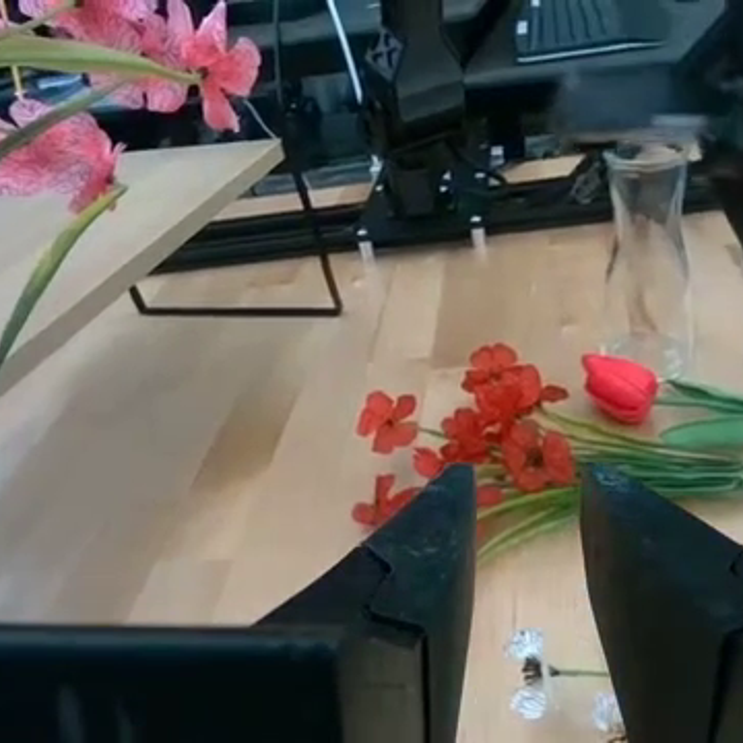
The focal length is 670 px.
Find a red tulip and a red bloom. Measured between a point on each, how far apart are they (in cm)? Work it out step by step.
Red tulip: at (620, 380), depth ~ 38.9 cm
Red bloom: at (386, 413), depth ~ 38.7 cm
Offset in the image plane ~ 13.7 cm
Depth offset = 38.9 - 38.7 = 0.2 cm
Total distance = sqrt(offset in the image plane**2 + depth offset**2) = sqrt(13.7**2 + 0.2**2) = 13.7 cm
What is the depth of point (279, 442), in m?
0.440
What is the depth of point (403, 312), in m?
0.550
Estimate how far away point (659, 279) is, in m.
0.402
